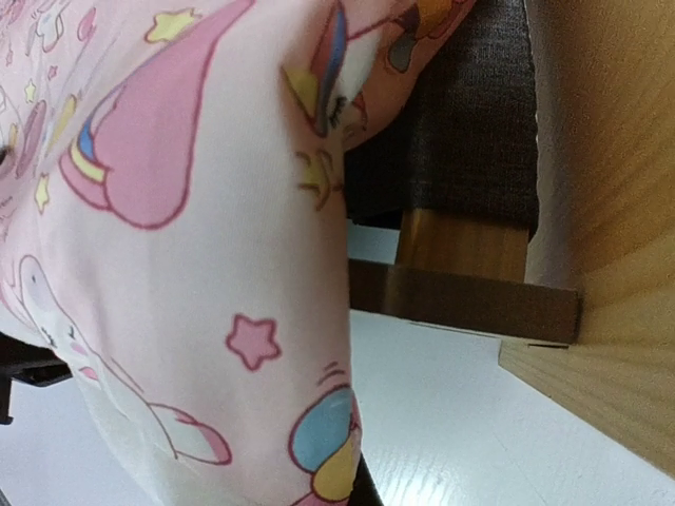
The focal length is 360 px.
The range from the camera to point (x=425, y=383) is 147 millimeters.
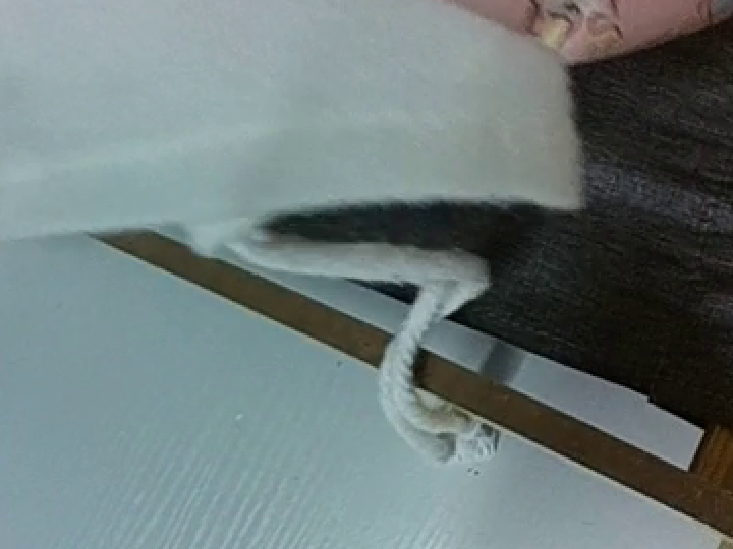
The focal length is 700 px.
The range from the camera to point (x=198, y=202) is 153 millimeters.
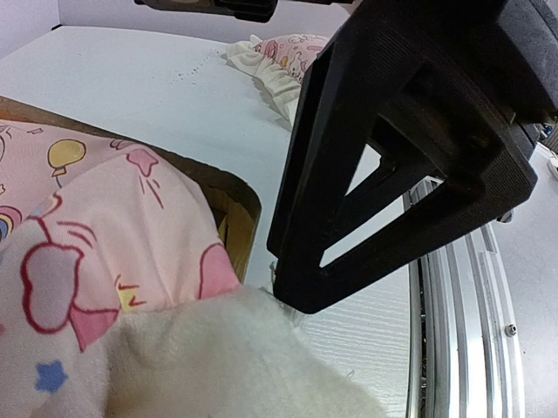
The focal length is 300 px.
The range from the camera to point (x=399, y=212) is 270 millimeters.
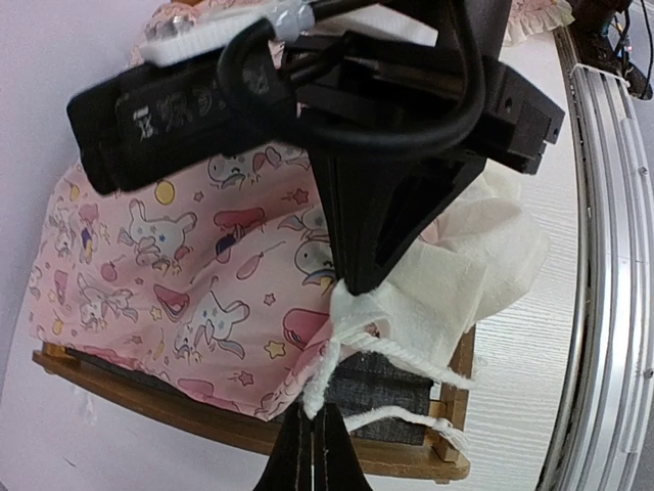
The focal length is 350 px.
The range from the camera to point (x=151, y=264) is 221 millimeters.
